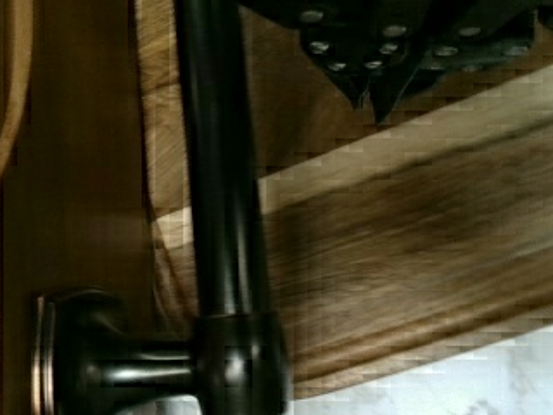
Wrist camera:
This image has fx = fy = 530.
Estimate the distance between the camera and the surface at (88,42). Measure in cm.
about 19.9 cm
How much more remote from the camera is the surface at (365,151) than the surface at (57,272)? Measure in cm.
about 6.0 cm
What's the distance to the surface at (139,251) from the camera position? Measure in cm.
about 21.6 cm
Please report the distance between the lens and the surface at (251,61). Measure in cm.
about 23.5 cm
